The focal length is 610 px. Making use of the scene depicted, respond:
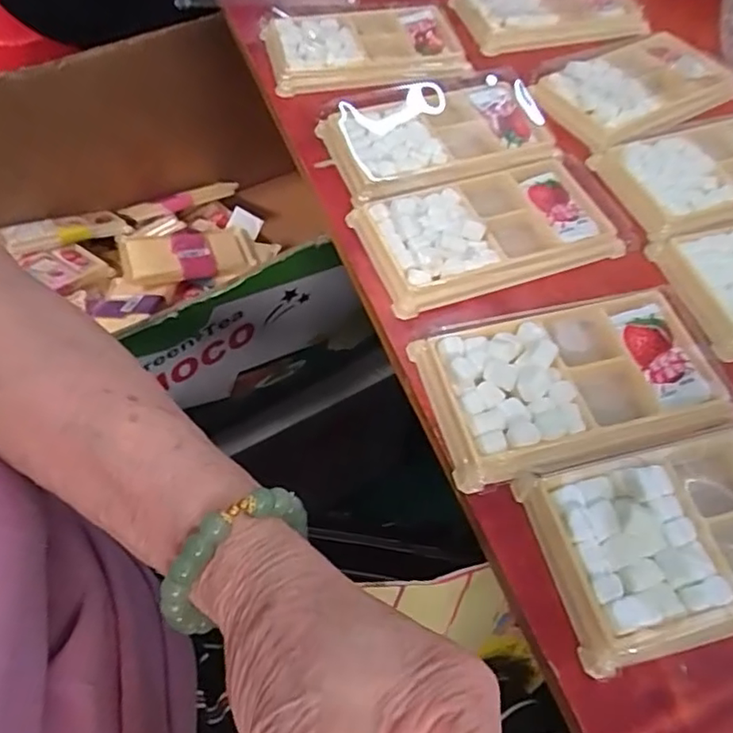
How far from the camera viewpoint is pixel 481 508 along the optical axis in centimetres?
25.6

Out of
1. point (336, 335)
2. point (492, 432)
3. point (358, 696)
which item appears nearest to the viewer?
point (358, 696)

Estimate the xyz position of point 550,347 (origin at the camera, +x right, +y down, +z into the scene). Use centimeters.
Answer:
(8.6, -0.9, 28.2)

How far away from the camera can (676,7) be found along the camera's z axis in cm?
49.6

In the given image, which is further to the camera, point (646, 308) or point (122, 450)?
point (646, 308)

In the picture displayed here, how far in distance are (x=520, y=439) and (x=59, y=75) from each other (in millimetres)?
640

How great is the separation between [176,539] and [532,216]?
9.98 inches

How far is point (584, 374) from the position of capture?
11.14 inches

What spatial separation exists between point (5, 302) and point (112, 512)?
96mm

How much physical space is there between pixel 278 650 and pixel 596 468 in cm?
15.6

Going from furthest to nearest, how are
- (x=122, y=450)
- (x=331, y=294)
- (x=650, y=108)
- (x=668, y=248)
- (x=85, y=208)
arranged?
1. (x=85, y=208)
2. (x=331, y=294)
3. (x=650, y=108)
4. (x=668, y=248)
5. (x=122, y=450)

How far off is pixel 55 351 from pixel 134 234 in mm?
533

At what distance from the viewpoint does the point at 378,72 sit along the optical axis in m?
0.425

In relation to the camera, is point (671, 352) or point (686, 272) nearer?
point (671, 352)

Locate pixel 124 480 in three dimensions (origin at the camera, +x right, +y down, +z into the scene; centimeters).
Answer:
(-8.5, 4.0, 21.5)

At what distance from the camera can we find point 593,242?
13.20 inches

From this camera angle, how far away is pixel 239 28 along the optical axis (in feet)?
1.494

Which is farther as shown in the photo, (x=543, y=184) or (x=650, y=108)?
(x=650, y=108)

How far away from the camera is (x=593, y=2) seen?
0.487 meters

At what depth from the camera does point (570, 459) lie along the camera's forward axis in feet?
0.847

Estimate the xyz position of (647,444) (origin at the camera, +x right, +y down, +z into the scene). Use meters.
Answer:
(0.124, 0.034, 0.262)

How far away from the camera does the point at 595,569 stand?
231 millimetres
